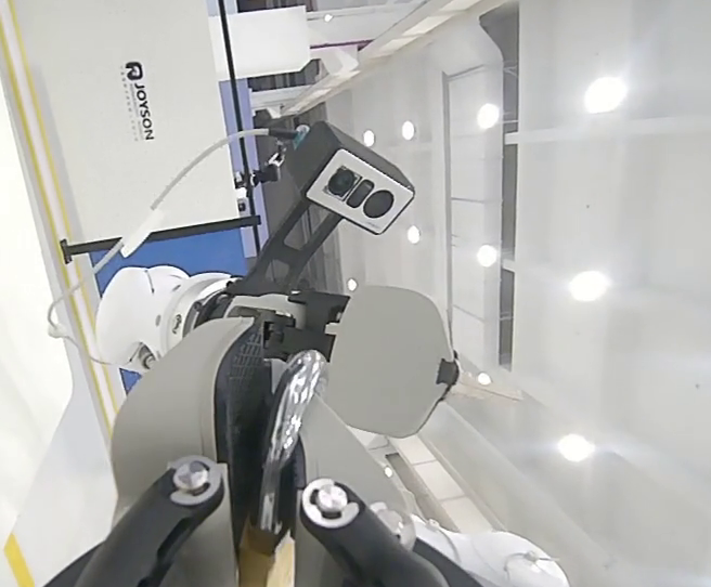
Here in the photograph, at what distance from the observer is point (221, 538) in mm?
86

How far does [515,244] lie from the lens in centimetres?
545.6

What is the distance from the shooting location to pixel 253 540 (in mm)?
106

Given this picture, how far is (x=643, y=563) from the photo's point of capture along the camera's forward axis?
15.390 ft

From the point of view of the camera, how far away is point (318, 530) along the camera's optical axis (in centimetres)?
8.3

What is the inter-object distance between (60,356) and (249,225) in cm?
259.7

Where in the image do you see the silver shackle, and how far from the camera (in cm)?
(291,411), 11.1 cm

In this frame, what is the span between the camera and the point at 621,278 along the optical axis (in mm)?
4617

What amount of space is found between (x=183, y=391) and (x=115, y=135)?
3085mm

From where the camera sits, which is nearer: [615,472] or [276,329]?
[276,329]

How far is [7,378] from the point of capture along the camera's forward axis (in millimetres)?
427

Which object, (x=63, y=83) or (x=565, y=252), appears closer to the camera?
(x=63, y=83)

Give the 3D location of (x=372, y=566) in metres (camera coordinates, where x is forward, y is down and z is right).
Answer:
(0.076, 0.042, 0.003)

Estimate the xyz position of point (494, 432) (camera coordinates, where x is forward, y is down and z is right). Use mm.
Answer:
(5992, 1581, 1580)

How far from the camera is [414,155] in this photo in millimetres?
6452

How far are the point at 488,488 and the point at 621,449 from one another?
1.851 metres

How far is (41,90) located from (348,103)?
5.026 metres

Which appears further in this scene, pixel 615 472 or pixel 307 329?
pixel 615 472
